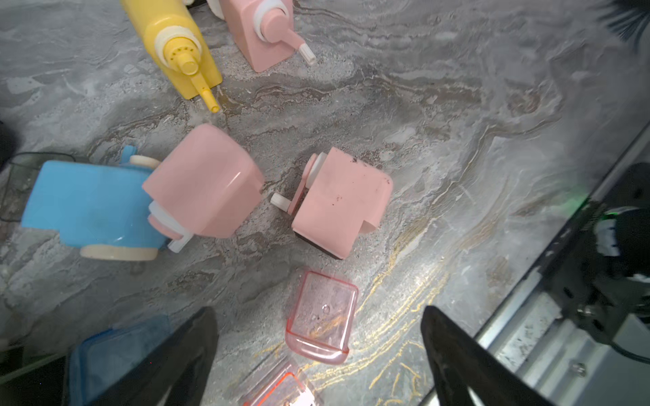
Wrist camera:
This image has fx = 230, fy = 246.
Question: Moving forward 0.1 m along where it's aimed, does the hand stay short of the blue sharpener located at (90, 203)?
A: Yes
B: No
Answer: B

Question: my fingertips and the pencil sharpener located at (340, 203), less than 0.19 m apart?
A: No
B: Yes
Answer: B

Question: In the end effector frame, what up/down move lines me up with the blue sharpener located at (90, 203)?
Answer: Up: 0.006 m.

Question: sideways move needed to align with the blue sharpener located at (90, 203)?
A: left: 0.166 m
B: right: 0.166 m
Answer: A

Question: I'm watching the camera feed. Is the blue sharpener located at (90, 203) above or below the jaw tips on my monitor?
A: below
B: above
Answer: B

